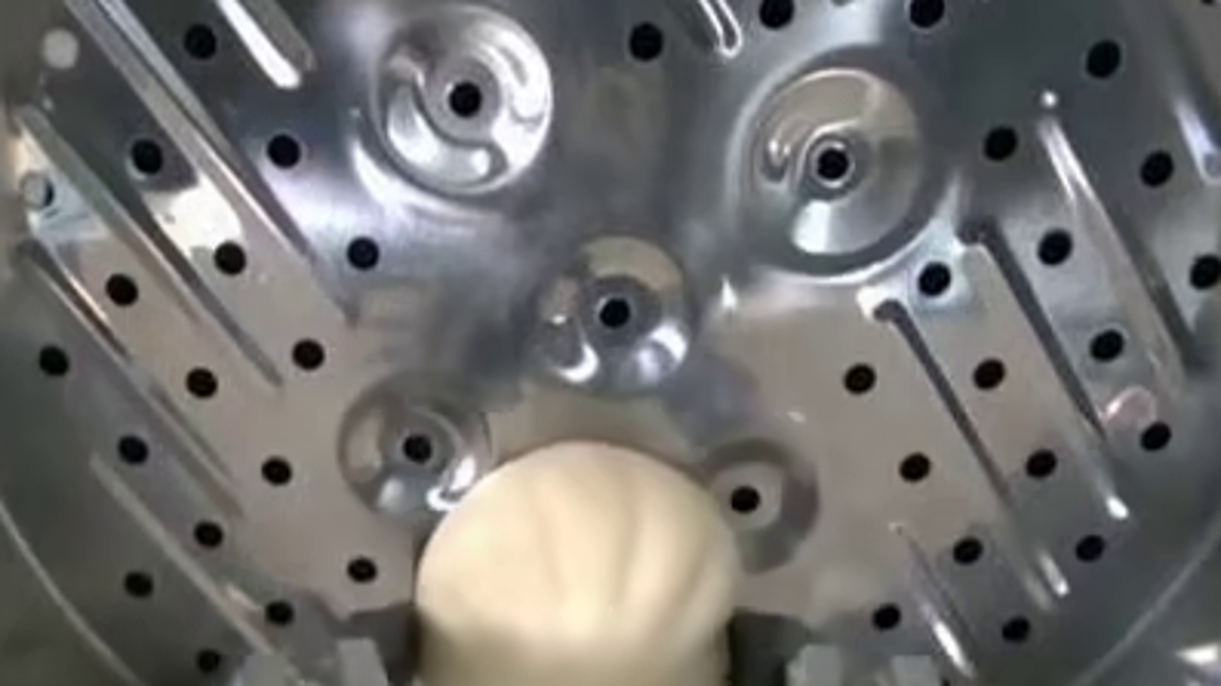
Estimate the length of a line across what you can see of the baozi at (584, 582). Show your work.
Real size ≈ 7.4 cm
Endpoints: (418, 580), (741, 584)
Apparent size = √((741 − 418)² + (584 − 580)²) = 323 px
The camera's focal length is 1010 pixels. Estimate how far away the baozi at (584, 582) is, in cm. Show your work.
Distance = focal length × real size / apparent size = 1010 × 7.4 / 323 = 23.1 cm
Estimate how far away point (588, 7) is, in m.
0.188
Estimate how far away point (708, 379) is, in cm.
21.1
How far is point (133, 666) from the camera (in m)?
0.236
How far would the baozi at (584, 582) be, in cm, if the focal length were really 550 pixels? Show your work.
Distance = focal length × real size / apparent size = 550 × 7.4 / 323 = 12.6 cm
